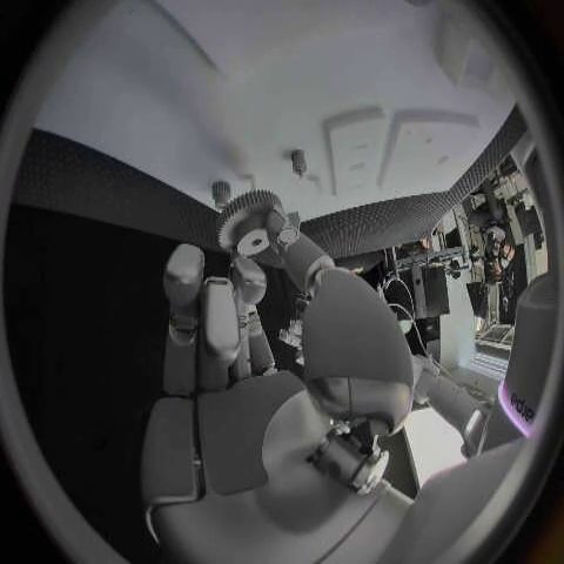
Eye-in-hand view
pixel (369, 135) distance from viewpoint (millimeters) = 106
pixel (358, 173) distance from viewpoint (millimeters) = 157
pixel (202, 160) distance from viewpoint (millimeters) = 125
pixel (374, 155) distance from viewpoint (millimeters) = 129
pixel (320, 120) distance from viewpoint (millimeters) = 101
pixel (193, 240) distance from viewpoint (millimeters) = 305
